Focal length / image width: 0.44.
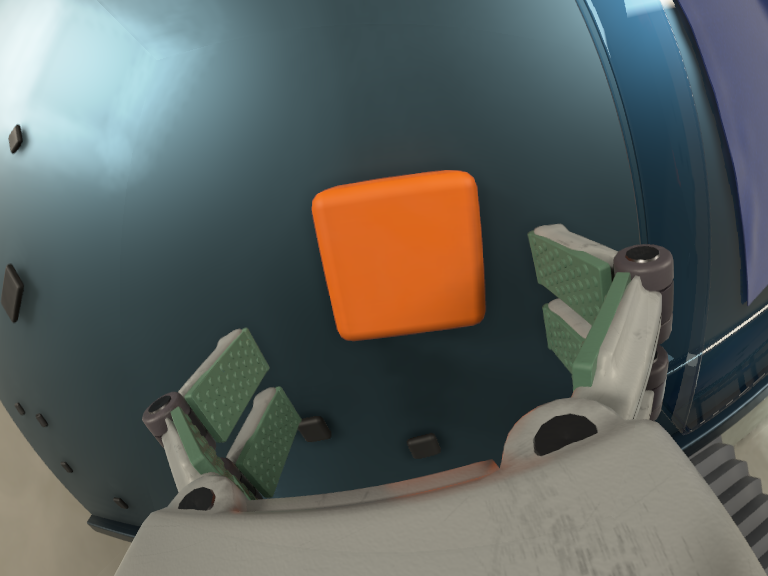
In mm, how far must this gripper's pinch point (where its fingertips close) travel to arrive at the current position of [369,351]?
46

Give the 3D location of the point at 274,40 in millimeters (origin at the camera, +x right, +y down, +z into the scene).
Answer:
(-49, -112, 118)

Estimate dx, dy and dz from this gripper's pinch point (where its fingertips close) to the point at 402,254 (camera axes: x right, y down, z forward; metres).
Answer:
(0.000, -0.031, -0.015)

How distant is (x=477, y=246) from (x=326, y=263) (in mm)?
53

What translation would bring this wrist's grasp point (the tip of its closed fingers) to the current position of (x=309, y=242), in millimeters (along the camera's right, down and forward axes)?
(-41, -41, 23)

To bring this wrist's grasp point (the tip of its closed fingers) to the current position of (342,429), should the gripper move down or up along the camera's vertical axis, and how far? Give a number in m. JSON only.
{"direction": "down", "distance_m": 0.065}

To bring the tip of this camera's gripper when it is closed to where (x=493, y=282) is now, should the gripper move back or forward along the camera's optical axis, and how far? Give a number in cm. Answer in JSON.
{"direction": "forward", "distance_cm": 2.8}

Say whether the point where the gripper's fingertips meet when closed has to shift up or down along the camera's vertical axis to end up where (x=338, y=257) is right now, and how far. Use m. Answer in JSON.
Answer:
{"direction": "up", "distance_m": 0.030}

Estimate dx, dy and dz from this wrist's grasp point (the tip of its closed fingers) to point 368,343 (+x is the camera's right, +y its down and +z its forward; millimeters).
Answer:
(-15, 8, 41)

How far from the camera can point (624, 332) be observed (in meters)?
0.05

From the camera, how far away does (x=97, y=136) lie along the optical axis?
0.426 ft

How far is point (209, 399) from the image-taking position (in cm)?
9.2

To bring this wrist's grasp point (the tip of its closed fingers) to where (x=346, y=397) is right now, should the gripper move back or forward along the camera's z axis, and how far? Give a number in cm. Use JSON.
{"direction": "forward", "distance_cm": 5.4}

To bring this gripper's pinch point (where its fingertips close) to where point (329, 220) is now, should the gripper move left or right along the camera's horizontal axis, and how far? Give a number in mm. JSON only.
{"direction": "left", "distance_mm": 25}

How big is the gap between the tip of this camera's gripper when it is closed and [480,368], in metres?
0.07

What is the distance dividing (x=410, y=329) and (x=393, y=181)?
2.10 inches

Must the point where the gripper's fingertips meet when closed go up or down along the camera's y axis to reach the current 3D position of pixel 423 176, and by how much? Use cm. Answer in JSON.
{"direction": "up", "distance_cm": 5.7}

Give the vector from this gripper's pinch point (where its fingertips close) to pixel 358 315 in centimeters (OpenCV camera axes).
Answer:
(-1.6, -1.0, -0.6)

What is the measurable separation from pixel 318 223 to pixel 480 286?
0.199 ft

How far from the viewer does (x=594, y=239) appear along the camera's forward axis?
0.477ft
